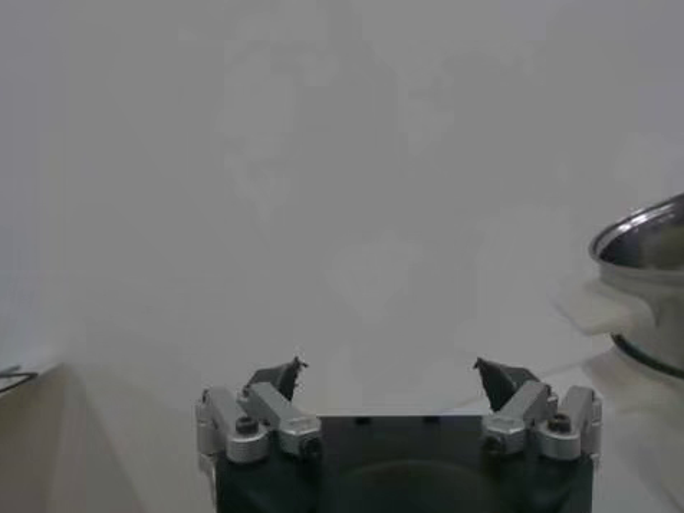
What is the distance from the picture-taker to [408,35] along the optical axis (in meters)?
0.59

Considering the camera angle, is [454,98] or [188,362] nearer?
[454,98]

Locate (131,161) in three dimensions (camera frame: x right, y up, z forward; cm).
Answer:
(-27.2, 12.3, 62.5)

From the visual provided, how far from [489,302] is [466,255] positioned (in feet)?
0.25

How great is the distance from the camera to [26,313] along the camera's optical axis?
0.66 metres

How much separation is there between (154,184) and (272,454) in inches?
21.52

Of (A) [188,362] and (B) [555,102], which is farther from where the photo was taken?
(A) [188,362]

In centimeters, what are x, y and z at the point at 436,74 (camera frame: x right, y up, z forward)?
(12.0, 23.1, 59.5)

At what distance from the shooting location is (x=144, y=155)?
62.3cm

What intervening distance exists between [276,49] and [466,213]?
321mm

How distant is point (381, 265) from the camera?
25.34 inches

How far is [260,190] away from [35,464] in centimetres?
53.3

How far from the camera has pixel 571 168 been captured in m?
0.61

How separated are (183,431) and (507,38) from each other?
69.8 centimetres

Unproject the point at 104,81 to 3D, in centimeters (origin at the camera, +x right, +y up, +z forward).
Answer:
(-29.9, 22.0, 60.7)

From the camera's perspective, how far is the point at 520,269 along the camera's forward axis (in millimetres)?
641

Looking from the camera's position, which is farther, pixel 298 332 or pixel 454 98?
pixel 298 332

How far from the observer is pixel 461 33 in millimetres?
584

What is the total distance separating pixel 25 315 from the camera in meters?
0.66

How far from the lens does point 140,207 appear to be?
0.64 metres

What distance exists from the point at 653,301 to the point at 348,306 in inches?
16.31
